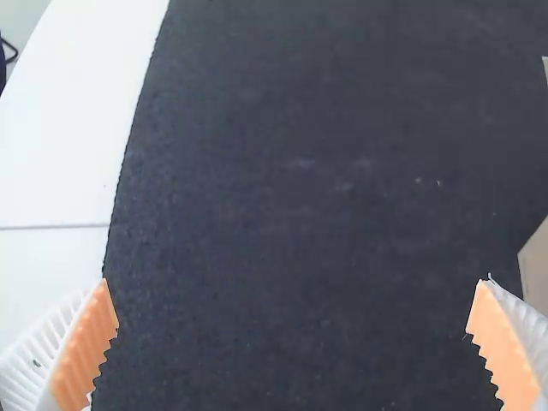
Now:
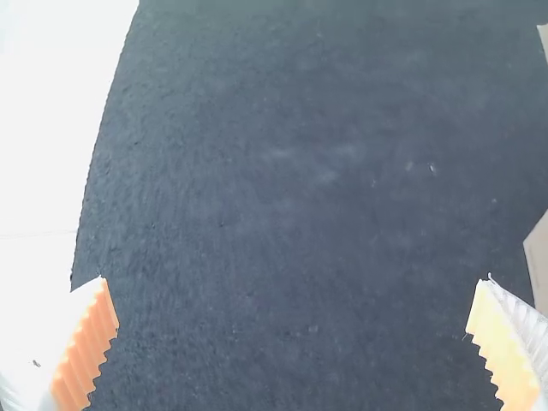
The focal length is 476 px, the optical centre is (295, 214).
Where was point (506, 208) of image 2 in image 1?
[504, 221]
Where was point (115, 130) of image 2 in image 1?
[146, 133]
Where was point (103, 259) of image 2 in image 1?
[134, 253]
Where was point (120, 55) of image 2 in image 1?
[149, 60]
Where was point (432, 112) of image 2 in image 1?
[441, 129]
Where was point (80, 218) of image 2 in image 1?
[113, 214]
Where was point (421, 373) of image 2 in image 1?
[420, 367]
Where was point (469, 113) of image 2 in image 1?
[475, 131]
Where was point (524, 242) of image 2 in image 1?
[518, 254]
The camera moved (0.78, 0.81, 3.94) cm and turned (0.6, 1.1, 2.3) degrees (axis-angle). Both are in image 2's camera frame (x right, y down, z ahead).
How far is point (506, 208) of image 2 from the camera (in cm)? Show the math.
Same point in image 1: (504, 221)
Lens distortion: too large to triangulate
Depth ≈ 36.3 cm
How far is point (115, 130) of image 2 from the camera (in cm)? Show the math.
Same point in image 1: (146, 133)
Lens distortion: too large to triangulate
Depth ≈ 42.7 cm
